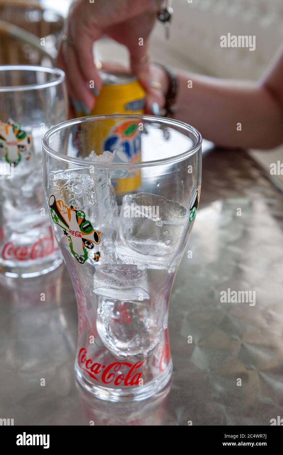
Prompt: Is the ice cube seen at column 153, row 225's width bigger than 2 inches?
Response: No

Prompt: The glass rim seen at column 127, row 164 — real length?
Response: Approximately 3.9 inches

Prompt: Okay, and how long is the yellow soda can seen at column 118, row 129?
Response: Approximately 3.5 inches

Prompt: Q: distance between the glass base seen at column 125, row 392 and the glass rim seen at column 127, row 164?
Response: Approximately 6.5 inches

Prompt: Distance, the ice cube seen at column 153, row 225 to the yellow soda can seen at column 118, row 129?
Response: Approximately 3.6 inches

